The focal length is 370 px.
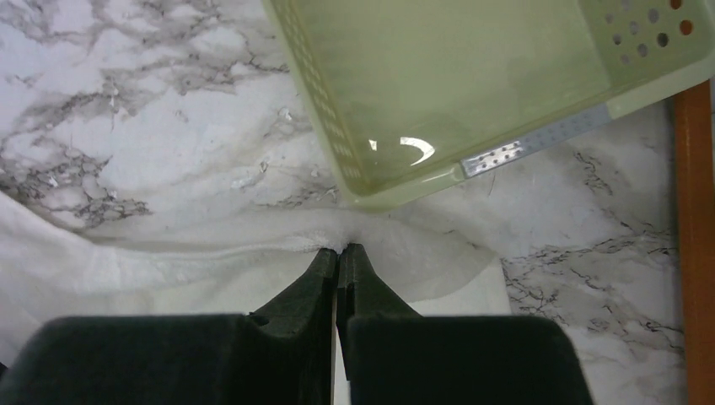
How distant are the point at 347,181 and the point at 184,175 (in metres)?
0.164

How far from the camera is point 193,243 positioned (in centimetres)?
29.5

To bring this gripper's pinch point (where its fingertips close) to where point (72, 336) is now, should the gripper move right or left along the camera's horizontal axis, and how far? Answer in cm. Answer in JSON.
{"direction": "left", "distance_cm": 1.9}

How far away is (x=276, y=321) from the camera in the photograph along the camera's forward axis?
7.2 cm

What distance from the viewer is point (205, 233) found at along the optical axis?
295mm

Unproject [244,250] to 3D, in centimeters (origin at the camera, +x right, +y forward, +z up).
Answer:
(-9.2, 29.2, -3.6)

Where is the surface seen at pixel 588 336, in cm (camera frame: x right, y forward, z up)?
(17.4, 27.6, -10.0)

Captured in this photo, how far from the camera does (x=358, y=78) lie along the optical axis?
0.904 ft

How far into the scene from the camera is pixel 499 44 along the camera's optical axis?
0.869 ft

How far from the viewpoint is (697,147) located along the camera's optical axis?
0.778 ft

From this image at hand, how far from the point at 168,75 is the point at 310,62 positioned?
0.126 m

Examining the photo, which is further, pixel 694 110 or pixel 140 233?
pixel 140 233

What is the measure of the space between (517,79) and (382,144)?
0.109 metres

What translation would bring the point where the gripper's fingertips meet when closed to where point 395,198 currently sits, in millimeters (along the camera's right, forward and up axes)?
(26, 49, 22)

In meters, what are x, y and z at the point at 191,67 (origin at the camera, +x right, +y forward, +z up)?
(-0.135, 0.290, 0.109)

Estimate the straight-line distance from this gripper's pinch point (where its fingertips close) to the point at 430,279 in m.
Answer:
0.144

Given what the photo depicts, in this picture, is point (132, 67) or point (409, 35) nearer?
point (409, 35)

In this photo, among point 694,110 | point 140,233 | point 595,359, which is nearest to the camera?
point 694,110

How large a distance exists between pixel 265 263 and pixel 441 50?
213 millimetres

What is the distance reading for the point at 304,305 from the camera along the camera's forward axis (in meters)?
0.083

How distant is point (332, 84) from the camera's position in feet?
0.910

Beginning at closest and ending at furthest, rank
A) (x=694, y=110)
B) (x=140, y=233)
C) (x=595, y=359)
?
1. (x=694, y=110)
2. (x=595, y=359)
3. (x=140, y=233)

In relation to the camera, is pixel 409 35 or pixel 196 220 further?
pixel 196 220

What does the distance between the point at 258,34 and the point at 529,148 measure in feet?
0.716

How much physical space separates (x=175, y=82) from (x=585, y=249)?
1.129 ft

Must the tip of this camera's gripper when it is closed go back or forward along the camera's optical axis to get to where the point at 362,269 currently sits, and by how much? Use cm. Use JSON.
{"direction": "back", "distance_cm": 3.9}

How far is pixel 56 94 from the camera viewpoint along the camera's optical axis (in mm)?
301
